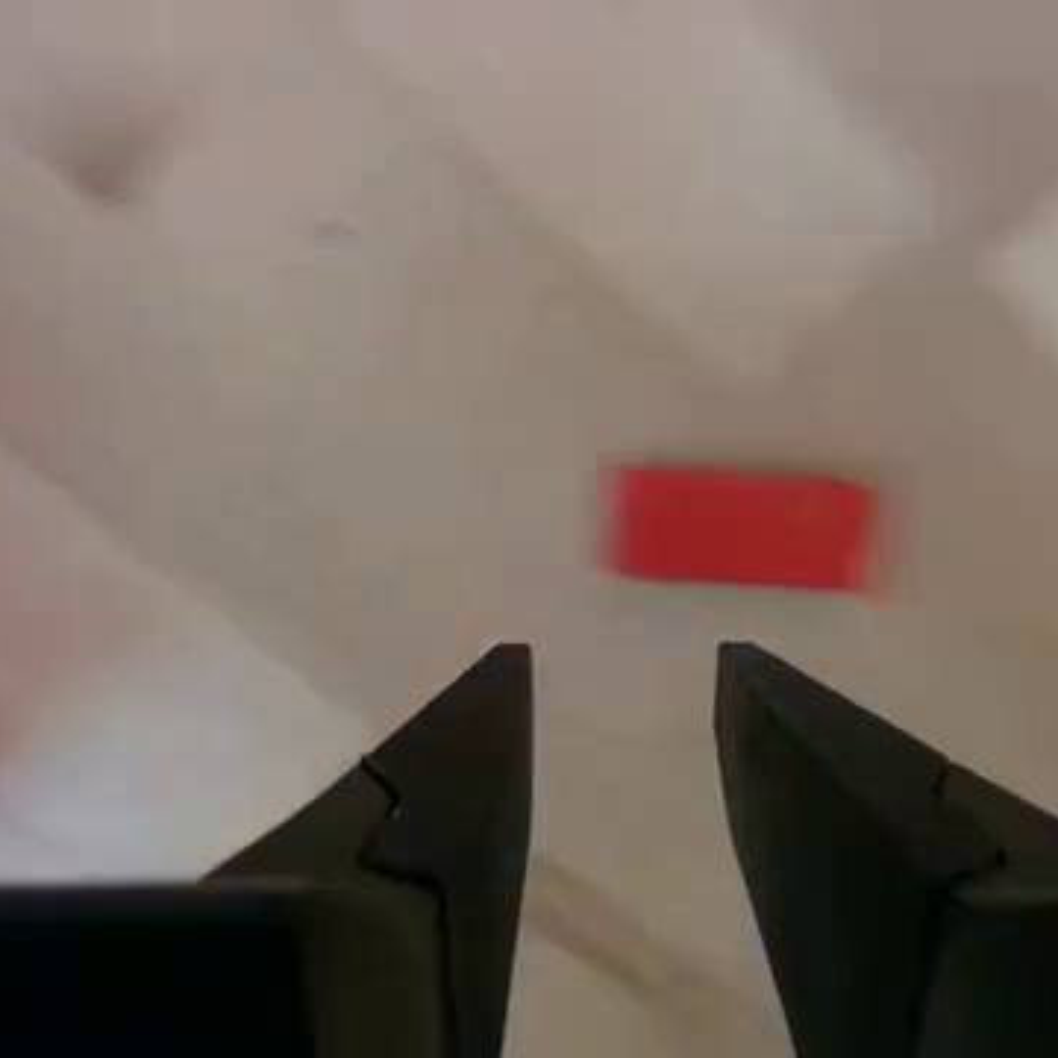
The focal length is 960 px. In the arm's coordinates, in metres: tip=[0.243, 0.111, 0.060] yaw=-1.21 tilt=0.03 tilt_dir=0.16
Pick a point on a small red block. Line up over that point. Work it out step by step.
Small red block: at (742, 524)
Going straight down, the gripper lands at: (602, 501)
Gap right in the picture ≈ 0.025 m
Gap up in the picture ≈ -0.004 m
Picture right, in the arm's axes = (cos(yaw), sin(yaw)) = (cos(-1.21), sin(-1.21)) = (0.353, -0.936)
Picture up, in the arm's axes = (-sin(yaw), cos(yaw)) = (0.936, 0.353)
Move = gap right · picture right + gap up · picture up = 0.025 · (0.353, -0.936) + (-0.004) · (0.936, 0.353) = (0.005, -0.025) m
Target = tip + move = (0.243, 0.111) + (0.005, -0.025) = (0.248, 0.086) m
Distance to move = √(0.005² + (-0.025)²) = 0.025 m
Lined up before the move (within 0.02 m)? 0.025 ≥ 0.02, so no
